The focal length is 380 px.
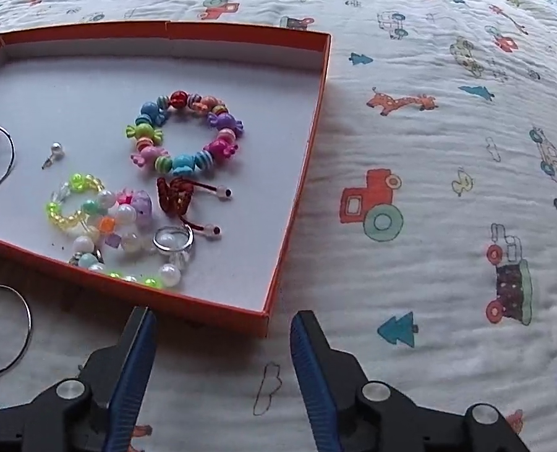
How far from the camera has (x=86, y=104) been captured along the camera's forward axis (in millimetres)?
226

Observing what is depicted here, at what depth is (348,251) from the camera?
17.8 centimetres

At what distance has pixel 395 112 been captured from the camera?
9.18 inches

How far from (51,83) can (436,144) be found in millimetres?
282

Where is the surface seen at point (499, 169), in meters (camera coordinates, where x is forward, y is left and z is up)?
(0.212, -0.142, 0.034)

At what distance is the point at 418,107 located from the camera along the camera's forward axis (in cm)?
23.8

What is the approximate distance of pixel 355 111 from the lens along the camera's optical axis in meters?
0.231

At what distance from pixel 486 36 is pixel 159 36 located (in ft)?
1.003

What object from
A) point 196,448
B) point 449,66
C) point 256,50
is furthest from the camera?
point 449,66

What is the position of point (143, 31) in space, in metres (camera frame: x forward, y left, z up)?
(0.243, 0.096, 0.146)

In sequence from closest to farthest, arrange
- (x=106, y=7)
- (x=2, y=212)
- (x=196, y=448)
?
(x=196, y=448) → (x=2, y=212) → (x=106, y=7)

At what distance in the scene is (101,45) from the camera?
254 millimetres

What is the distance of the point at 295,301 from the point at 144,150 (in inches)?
4.30

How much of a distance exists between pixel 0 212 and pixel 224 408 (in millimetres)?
166

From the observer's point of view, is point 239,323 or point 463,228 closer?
point 239,323

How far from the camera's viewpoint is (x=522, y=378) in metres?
0.143

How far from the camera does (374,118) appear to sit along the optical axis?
0.229 metres

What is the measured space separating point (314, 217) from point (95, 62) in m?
0.213

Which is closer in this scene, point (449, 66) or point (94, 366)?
point (94, 366)

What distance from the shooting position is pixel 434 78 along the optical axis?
0.848 ft

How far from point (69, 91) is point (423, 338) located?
0.898 ft

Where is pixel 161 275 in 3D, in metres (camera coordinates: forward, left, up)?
(0.154, 0.049, -0.021)

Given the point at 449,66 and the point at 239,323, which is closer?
the point at 239,323
